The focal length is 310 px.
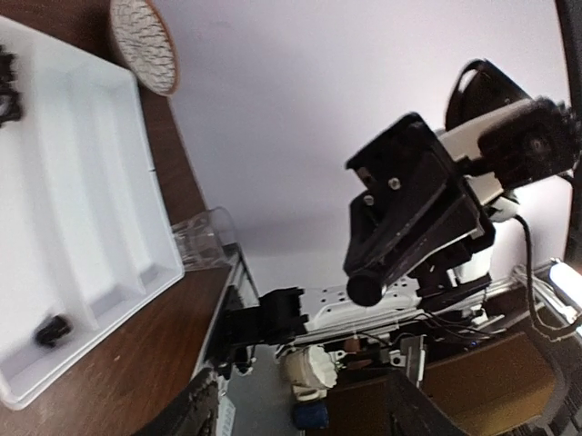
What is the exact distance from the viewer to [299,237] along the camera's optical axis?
0.667 metres

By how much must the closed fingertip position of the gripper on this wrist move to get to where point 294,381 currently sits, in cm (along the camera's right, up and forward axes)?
(-1.4, -36.8, 66.7)

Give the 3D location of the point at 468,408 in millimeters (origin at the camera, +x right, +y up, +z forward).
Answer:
(1458, -1558, 2039)

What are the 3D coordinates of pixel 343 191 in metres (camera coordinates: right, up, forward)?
(0.091, 0.074, 0.624)

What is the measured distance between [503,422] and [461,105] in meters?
3.082

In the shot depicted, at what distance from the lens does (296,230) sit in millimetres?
661

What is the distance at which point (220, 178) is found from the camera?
61.3 centimetres

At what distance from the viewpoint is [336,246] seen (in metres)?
0.672

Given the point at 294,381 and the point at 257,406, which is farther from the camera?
the point at 294,381

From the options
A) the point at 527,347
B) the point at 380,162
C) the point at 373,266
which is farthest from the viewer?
the point at 527,347

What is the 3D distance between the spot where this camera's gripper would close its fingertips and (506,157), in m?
0.138

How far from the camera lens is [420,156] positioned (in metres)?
0.155

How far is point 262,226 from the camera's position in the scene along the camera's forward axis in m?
0.658

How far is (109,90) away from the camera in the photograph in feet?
1.026

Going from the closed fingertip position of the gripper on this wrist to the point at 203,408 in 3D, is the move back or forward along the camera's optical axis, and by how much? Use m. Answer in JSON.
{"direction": "back", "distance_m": 0.017}

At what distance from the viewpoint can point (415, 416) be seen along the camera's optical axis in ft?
0.210

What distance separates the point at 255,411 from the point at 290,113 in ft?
1.912

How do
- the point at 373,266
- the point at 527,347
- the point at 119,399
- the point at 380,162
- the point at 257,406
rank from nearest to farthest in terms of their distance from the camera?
the point at 373,266
the point at 380,162
the point at 119,399
the point at 257,406
the point at 527,347

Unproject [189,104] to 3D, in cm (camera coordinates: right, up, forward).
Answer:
(-22.0, 24.5, 55.6)

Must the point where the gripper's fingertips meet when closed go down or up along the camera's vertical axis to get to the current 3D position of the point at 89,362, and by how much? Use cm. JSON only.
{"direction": "down", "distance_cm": 6.7}

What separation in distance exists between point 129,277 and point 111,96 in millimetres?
230

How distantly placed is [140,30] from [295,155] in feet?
1.249

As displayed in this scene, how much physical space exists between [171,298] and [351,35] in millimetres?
557

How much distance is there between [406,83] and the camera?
537mm

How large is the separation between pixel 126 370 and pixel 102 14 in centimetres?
46.9

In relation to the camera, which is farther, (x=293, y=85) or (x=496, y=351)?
(x=496, y=351)

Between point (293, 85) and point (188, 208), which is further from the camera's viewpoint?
point (293, 85)
